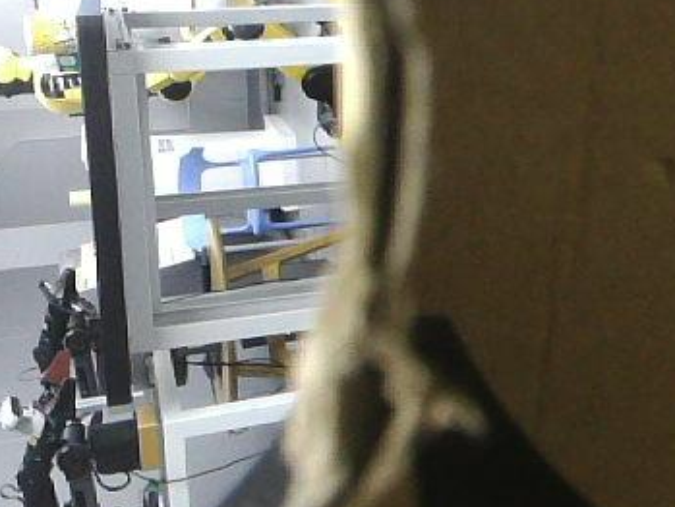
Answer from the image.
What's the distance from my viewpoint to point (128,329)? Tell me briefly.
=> In this image, the depth of point (128,329) is roughly 1.80 m.
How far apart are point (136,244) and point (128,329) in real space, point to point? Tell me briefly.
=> The vector from point (136,244) to point (128,329) has a length of 0.17 m.
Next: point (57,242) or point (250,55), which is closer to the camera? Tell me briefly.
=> Point (57,242) and point (250,55) differ in depth, and the closer of them is point (250,55).
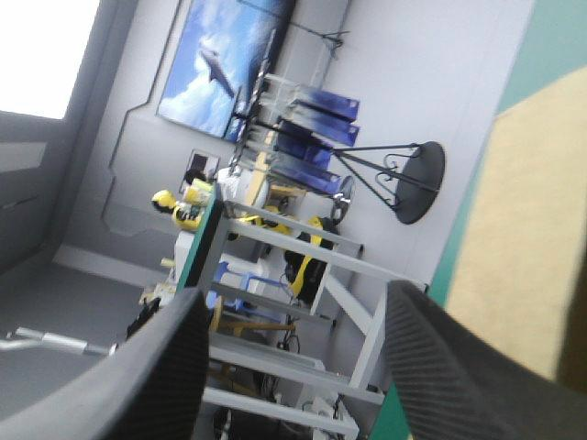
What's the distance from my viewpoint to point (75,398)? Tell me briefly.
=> In this image, the depth of point (75,398) is roughly 0.07 m.
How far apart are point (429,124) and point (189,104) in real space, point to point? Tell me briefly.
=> The vector from point (429,124) to point (189,104) has a length of 3.14 m.
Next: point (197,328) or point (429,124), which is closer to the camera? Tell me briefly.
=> Point (197,328) and point (429,124) differ in depth, and the closer of them is point (197,328).
